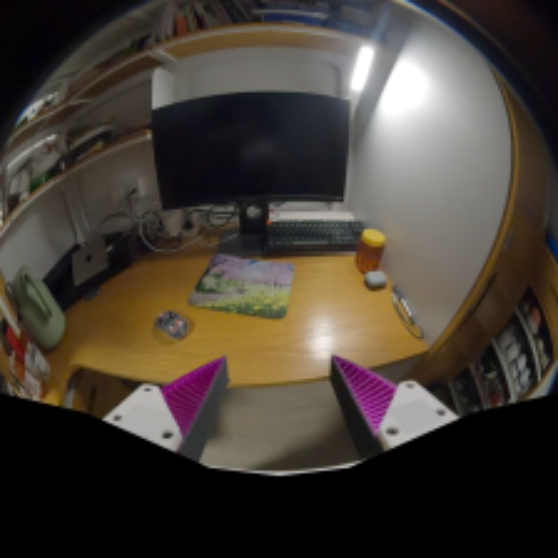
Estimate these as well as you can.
To swap the places of the yellow-orange cup and the dark monitor, which way in the image must the yellow-orange cup move, right or left?

left

If the dark monitor rolls and bumps the yellow-orange cup, does the yellow-orange cup get pushed left or right as the camera sees it?

right

